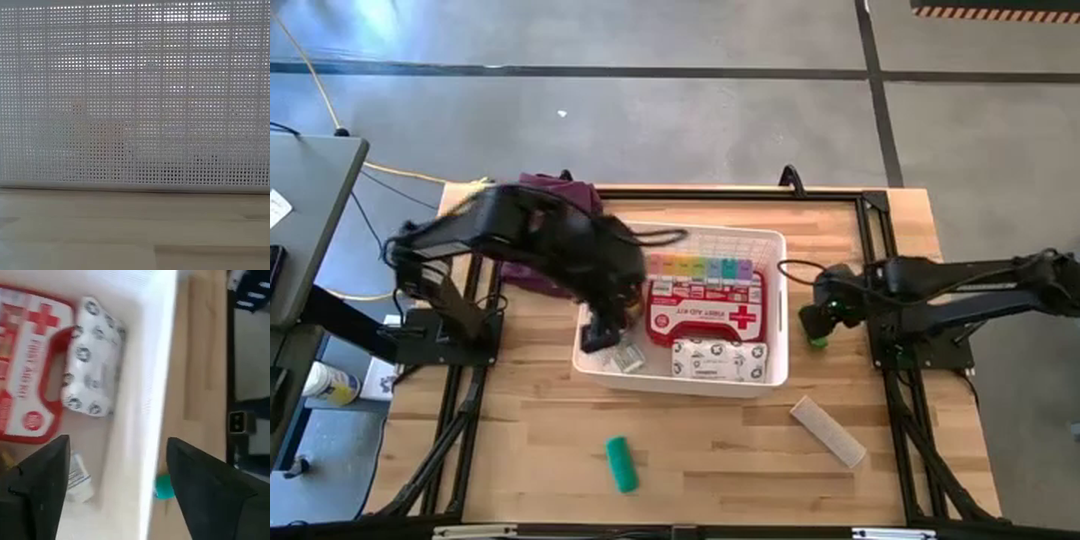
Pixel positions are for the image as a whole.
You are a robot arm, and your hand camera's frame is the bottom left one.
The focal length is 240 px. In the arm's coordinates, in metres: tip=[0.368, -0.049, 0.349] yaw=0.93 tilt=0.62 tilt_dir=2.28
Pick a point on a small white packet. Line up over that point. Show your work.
Small white packet: pixel (79, 480)
Spot straight below the gripper: (78, 463)
Gap right in the image ≈ 0.003 m
Gap up in the image ≈ -0.025 m
Image right, in the arm's axes = (cos(yaw), sin(yaw)) = (cos(0.93), sin(0.93)) = (0.598, 0.802)
Image up, in the arm's axes = (-sin(yaw), cos(yaw)) = (-0.802, 0.598)
Move = gap right * image right + gap up * image up = 0.003 * (0.598, 0.802) + (-0.025) * (-0.802, 0.598) = (0.022, -0.013) m
Target = tip + move = (0.368, -0.049) + (0.022, -0.013) = (0.390, -0.062) m
Length of the move = sqrt(0.022^2 + (-0.013)^2) = 0.026 m
Lined up before the move (within 0.02 m)? 0.026 >= 0.02, so no
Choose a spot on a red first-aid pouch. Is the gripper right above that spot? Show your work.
Red first-aid pouch: pixel (11, 371)
Spot straight below the gripper: (78, 463)
Gap right in the image ≈ -0.109 m
Gap up in the image ≈ 0.136 m
Image right, in the arm's axes = (cos(yaw), sin(yaw)) = (cos(0.93), sin(0.93)) = (0.598, 0.802)
Image up, in the arm's axes = (-sin(yaw), cos(yaw)) = (-0.802, 0.598)
Move = gap right * image right + gap up * image up = -0.109 * (0.598, 0.802) + 0.136 * (-0.802, 0.598) = (-0.174, -0.006) m
Target = tip + move = (0.368, -0.049) + (-0.174, -0.006) = (0.194, -0.055) m
Length of the move = sqrt((-0.174)^2 + (-0.006)^2) = 0.174 m
Lined up (within 0.02 m)? 0.174 >= 0.02, so no
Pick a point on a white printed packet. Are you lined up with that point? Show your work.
White printed packet: pixel (95, 355)
Spot straight below the gripper: (78, 463)
Gap right in the image ≈ 0.019 m
Gap up in the image ≈ 0.167 m
Image right, in the arm's axes = (cos(yaw), sin(yaw)) = (cos(0.93), sin(0.93)) = (0.598, 0.802)
Image up, in the arm's axes = (-sin(yaw), cos(yaw)) = (-0.802, 0.598)
Move = gap right * image right + gap up * image up = 0.019 * (0.598, 0.802) + 0.167 * (-0.802, 0.598) = (-0.123, 0.115) m
Target = tip + move = (0.368, -0.049) + (-0.123, 0.115) = (0.245, 0.066) m
Length of the move = sqrt((-0.123)^2 + 0.115^2) = 0.168 m
Lined up (within 0.02 m)? 0.168 >= 0.02, so no
